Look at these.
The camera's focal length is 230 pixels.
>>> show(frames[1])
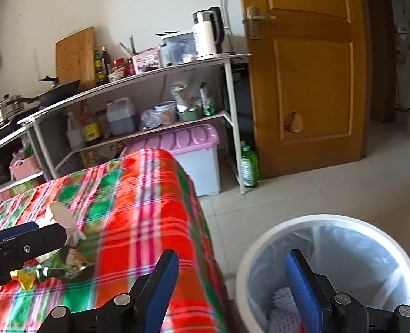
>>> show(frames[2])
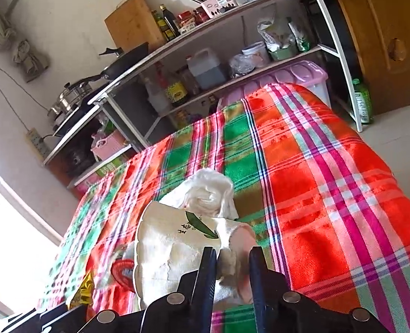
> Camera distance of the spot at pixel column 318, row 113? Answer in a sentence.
It's roughly 27.1 cm from the lens.
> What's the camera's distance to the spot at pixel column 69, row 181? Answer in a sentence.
The spot at pixel column 69, row 181 sits about 140.6 cm away.
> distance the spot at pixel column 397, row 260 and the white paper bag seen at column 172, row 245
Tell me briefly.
Somewhere around 14.9 cm.
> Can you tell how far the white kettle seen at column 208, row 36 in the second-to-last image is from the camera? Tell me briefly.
About 87.0 cm.
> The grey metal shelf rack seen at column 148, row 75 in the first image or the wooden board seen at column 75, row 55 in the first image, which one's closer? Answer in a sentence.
The grey metal shelf rack is the nearer one.
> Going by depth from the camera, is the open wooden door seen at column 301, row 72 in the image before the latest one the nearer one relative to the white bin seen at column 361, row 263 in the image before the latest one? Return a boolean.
false
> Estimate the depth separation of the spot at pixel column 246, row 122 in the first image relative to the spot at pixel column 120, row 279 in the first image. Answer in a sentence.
I'd say 104.6 cm.
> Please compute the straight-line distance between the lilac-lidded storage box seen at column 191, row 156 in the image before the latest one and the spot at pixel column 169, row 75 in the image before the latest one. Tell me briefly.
Just about 61.1 cm.
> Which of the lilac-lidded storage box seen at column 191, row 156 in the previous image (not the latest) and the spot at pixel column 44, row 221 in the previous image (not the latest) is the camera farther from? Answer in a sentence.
The more distant is the lilac-lidded storage box seen at column 191, row 156 in the previous image (not the latest).
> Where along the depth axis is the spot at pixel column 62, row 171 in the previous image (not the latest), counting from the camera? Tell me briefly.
Roughly 116.8 cm.
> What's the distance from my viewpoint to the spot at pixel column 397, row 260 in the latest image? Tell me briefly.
Depth: 9.7 cm.
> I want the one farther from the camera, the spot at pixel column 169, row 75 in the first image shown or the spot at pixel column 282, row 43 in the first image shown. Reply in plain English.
Probably the spot at pixel column 169, row 75 in the first image shown.
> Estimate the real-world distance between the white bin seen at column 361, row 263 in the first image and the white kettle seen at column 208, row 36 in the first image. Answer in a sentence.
My estimate is 96.1 cm.
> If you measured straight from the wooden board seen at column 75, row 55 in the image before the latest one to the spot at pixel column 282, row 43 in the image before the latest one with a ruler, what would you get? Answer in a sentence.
I'd say 122.7 cm.
